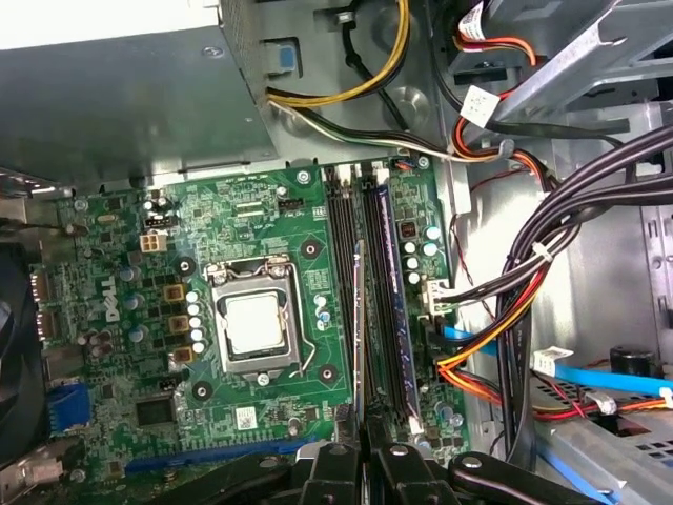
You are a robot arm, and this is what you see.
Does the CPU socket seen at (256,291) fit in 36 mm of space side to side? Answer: no
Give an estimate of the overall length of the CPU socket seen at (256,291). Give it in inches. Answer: That's around 2.8 in.
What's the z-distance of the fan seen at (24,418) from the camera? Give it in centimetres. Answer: Its depth is about 18.2 cm.
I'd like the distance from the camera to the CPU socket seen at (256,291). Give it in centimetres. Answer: 24.3 cm from the camera.
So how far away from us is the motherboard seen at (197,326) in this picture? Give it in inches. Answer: Roughly 9.5 in.
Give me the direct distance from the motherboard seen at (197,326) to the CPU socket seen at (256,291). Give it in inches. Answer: That's roughly 1.5 in.
